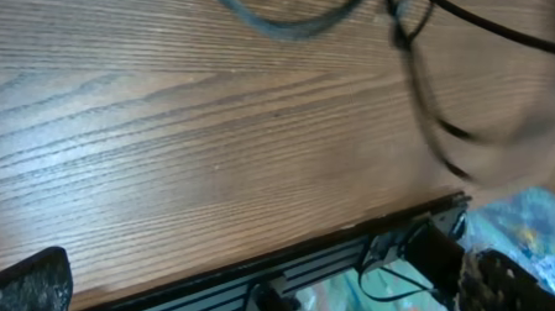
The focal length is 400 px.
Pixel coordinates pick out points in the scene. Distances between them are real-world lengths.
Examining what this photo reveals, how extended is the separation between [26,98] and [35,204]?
0.075 meters

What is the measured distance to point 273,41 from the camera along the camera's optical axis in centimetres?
29.1

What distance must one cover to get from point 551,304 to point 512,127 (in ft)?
2.151

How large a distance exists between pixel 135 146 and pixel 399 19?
0.826ft

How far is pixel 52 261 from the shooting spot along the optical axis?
3.47 inches

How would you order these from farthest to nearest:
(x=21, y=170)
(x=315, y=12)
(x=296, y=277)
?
(x=296, y=277), (x=315, y=12), (x=21, y=170)

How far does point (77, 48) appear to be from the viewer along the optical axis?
219 mm

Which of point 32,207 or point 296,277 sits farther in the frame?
point 296,277

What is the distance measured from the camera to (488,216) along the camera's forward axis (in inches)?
41.44

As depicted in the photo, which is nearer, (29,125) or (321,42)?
(29,125)

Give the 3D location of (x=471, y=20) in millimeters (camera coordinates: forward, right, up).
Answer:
(419, 206, 144)

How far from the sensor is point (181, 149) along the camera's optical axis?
11.70 inches

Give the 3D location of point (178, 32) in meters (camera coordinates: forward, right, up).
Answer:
(0.247, -0.062, 0.077)

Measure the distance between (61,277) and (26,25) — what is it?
16.3cm

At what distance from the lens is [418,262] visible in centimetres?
52.6

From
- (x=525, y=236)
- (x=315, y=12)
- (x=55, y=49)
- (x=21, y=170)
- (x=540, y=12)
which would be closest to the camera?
(x=55, y=49)

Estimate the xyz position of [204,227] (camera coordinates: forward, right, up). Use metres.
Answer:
(0.357, -0.064, -0.063)

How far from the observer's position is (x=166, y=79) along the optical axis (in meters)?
0.260

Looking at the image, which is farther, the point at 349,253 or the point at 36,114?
the point at 349,253

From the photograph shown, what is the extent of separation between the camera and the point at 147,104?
262 mm

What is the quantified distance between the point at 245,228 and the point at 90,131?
186 mm

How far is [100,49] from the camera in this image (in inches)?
8.89

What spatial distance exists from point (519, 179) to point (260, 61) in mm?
716
